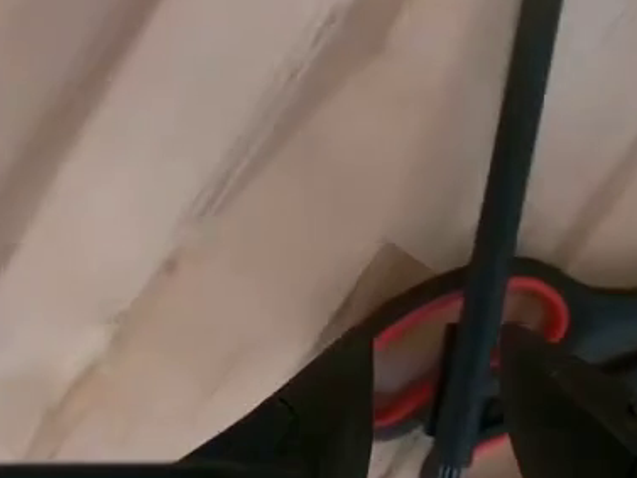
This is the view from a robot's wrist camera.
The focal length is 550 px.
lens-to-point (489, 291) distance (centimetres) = 13
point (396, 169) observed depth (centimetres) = 15
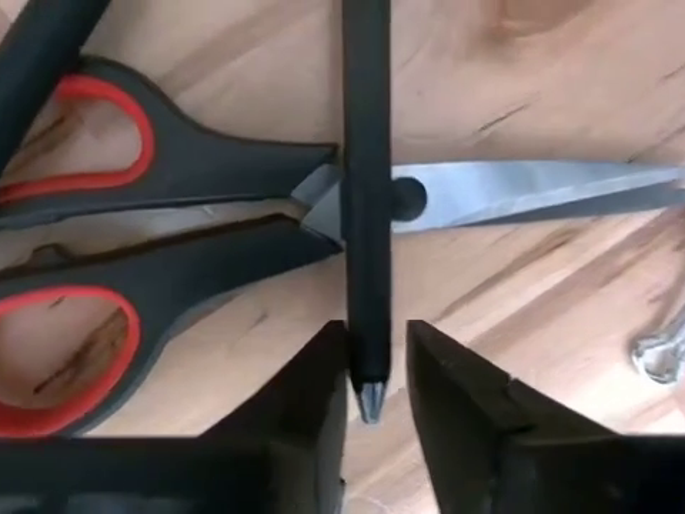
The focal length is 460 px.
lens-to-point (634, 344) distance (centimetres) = 13
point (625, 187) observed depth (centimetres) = 12
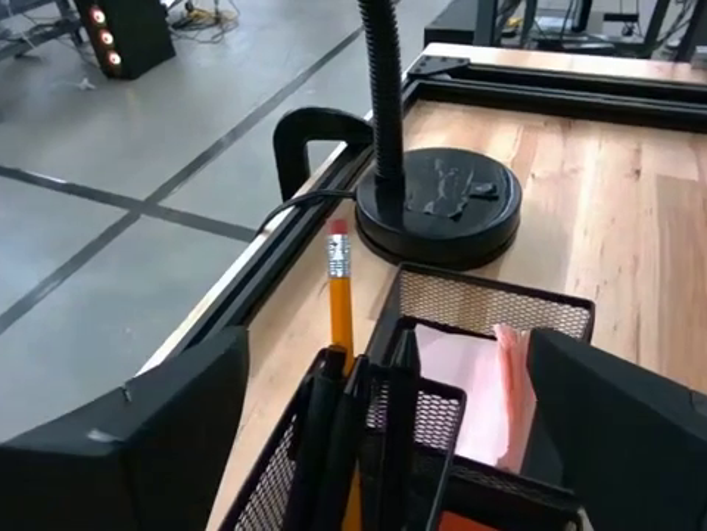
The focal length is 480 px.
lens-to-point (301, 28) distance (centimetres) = 362
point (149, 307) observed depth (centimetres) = 156
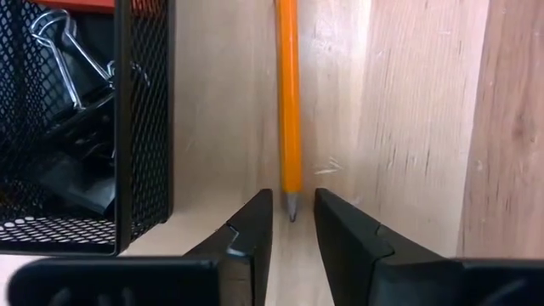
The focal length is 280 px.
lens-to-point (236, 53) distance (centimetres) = 10
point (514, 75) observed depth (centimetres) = 10
